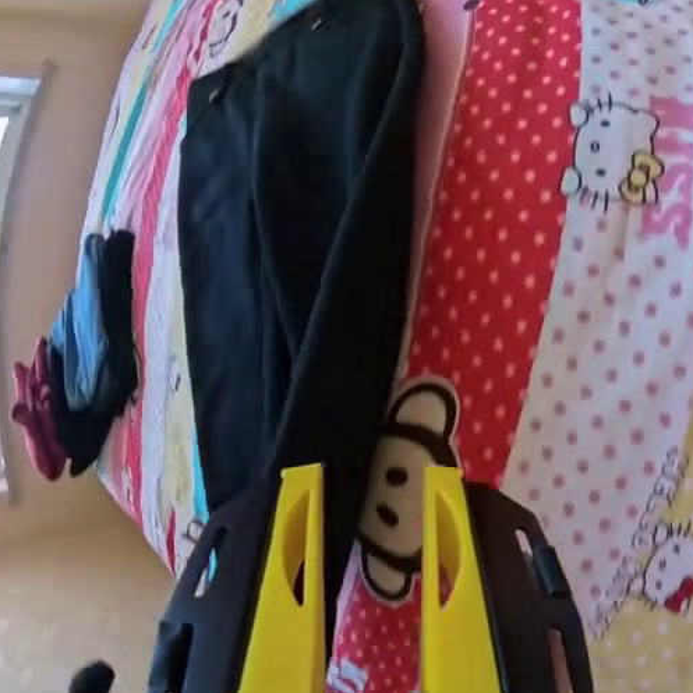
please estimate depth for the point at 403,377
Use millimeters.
Depth: 291 millimeters.

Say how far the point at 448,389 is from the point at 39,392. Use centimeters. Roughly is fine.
Somewhere around 90 centimeters.

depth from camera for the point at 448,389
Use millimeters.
Maybe 266 millimeters.

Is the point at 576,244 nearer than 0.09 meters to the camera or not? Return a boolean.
False

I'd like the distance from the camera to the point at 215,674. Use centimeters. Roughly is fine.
Depth: 5 centimeters.

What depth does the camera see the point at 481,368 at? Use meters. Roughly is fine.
The depth is 0.25 meters.

